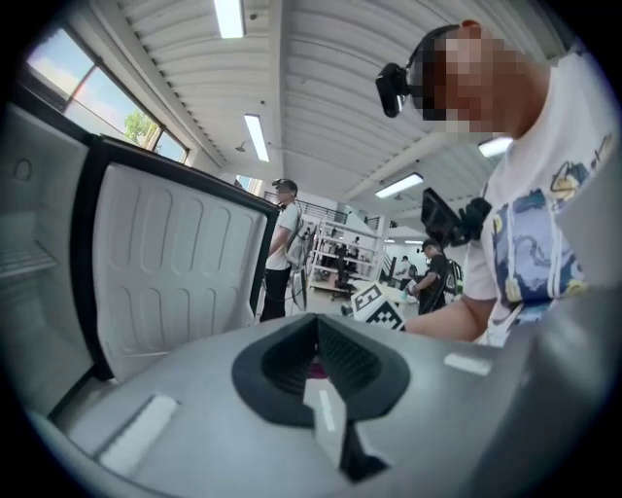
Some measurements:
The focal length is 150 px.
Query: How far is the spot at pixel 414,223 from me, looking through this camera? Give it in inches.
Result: 135.5 inches
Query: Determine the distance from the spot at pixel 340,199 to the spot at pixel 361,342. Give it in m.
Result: 3.846 meters
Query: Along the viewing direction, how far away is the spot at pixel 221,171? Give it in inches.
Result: 130.9 inches
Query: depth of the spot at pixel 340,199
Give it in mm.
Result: 3656 millimeters
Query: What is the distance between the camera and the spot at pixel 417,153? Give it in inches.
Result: 58.4 inches
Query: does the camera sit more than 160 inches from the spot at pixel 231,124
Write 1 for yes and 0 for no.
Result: 0
